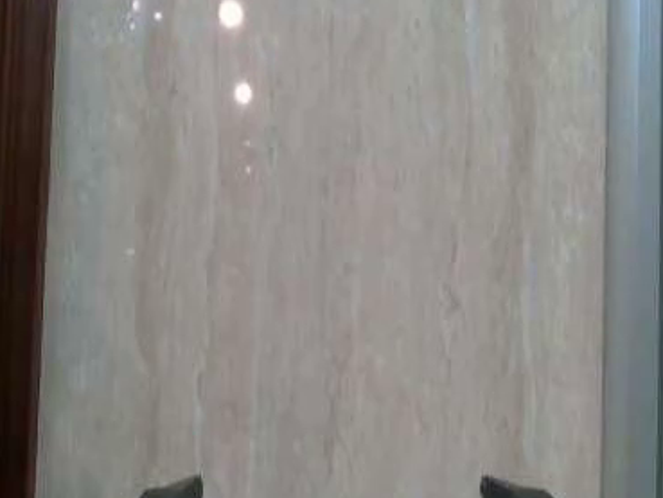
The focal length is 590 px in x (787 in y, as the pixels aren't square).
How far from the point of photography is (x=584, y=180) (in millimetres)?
544

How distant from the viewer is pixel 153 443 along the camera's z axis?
1.590ft

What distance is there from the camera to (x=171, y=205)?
0.50 m

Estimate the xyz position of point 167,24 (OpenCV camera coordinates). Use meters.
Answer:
(-0.143, -0.146, 0.515)

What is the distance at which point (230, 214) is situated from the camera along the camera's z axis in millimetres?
508

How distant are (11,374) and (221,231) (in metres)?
0.19

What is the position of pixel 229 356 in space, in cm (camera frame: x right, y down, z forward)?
(-8.8, 7.0, 49.7)

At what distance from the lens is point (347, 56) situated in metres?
0.53

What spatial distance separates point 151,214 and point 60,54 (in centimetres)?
12.9

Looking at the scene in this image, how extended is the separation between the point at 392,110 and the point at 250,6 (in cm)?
14.3

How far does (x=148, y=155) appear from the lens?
505mm

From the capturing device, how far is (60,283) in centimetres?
48.8

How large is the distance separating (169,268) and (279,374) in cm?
11.6

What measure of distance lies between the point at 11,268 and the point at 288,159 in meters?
0.24

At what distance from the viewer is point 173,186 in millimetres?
505

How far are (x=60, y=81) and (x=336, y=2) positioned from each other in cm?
24.6

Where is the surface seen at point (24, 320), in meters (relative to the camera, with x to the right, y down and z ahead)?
(-0.249, 0.043, 0.462)

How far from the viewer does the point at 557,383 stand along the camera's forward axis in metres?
0.52
